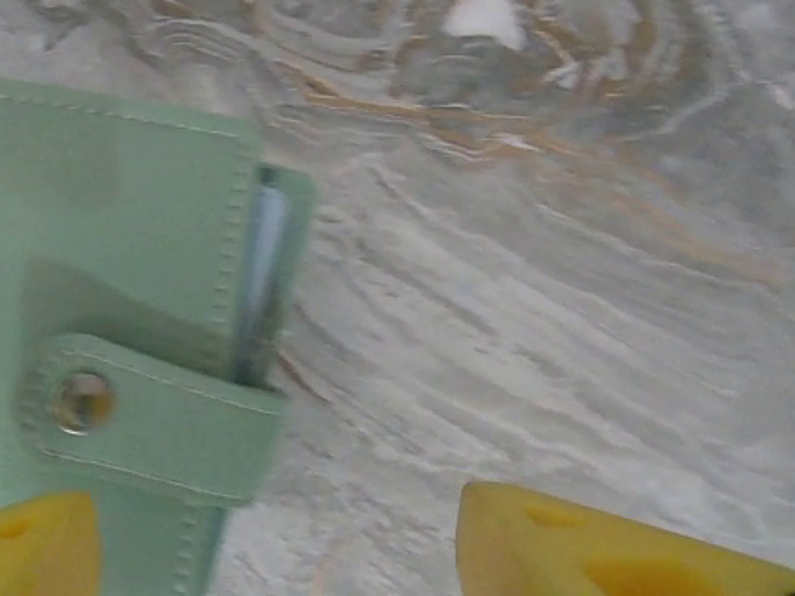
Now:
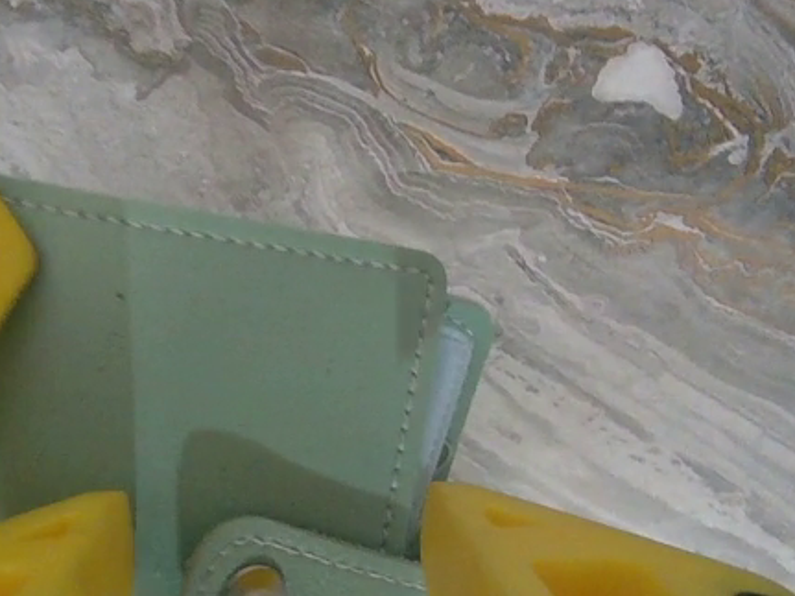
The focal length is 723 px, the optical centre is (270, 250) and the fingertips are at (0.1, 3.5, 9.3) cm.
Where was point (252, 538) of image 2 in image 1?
[80, 350]
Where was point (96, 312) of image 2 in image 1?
out of view
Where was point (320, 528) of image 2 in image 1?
[144, 348]
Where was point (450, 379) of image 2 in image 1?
[270, 232]
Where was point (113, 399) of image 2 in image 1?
out of view
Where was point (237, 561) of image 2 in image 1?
[66, 369]
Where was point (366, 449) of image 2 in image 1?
[188, 285]
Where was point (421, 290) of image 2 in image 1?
[235, 151]
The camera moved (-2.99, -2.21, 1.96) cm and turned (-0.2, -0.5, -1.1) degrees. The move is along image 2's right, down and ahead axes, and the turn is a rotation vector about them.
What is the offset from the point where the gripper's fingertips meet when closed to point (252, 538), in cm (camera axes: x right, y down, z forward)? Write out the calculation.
Match in image 1: (80, 350)
Lens distortion: small
Corrected for the turn = (80, 350) rotated by (0.2, 0.5, 1.1) degrees = (85, 344)
Parallax in y = 344 − 538 = -194 px
Pixels from centre = 344 − 250 = 94 px
Depth = (focal length × move down − pixels from centre × move ahead) ÷ parallax = (723 × (-2.21) − 94 × 1.96) ÷ (-194) = (-1597.83 − 184.24) ÷ (-194) = -1782.07 ÷ (-194) = 9.2 cm
Right of the camera = (x − centre x) × depth ÷ focal length = (252 − 270) × 9.2 ÷ 723 = -0.2 cm
Down from the camera = (y − centre y) × depth ÷ focal length = (538 − 250) × 9.2 ÷ 723 = 3.7 cm
From the fingertips = (right, down, depth) − fingertips = (-0.2, 3.7, 9.2) − (0.1, 3.5, 9.3) = (-0.3, 0.2, -0.1) cm
Between the fingers? yes
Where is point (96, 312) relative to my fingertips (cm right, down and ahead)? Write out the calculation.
Match in image 1: out of view, so can't triangulate
Estimated depth ≈ 10.2 cm
Right of the camera = (x − centre x) × depth ÷ focal length = (96 − 270) × 10.2 ÷ 723 = -2.5 cm
Down from the camera = (y − centre y) × depth ÷ focal length = (312 − 250) × 10.2 ÷ 723 = 0.9 cm
From the fingertips = (right, down, depth) − fingertips = (-2.5, 0.9, 10.2) − (0.1, 3.5, 9.3) = (-2.6, -2.6, 0.9) cm
Between the fingers? no
